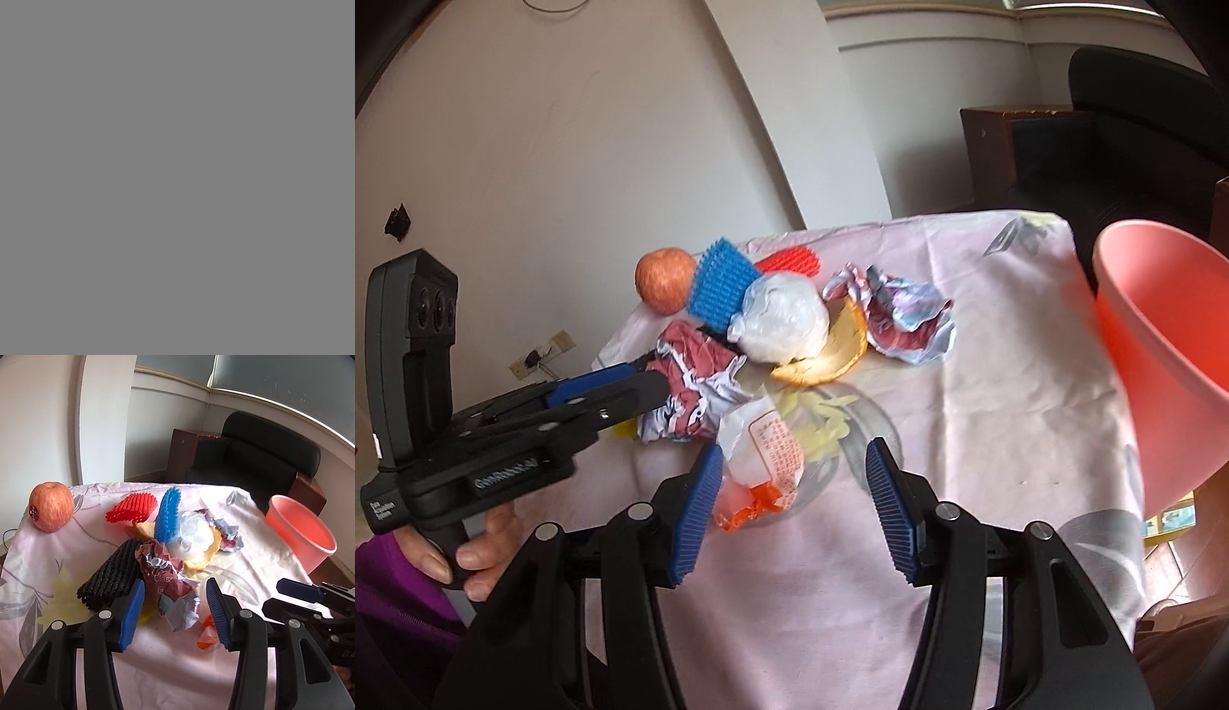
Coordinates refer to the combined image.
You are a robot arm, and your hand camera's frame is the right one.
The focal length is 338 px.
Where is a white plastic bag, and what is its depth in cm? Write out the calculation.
Pixel: (785, 321)
Edge pixels: (761, 361), (806, 276)
Size in pixels = √((806 − 761)² + (361 − 276)²) = 96 px
Physical size ≈ 6.2 cm
Distance from the camera = focal length × physical size ÷ size in pixels = 338 × 6.2 ÷ 96 = 21.8 cm
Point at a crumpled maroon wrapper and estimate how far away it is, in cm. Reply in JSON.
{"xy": [693, 377], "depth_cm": 19.3}
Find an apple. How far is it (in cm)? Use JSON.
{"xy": [664, 288], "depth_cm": 35.3}
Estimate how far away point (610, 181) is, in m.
0.846
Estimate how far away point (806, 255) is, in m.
0.314
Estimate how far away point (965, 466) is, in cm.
14.9
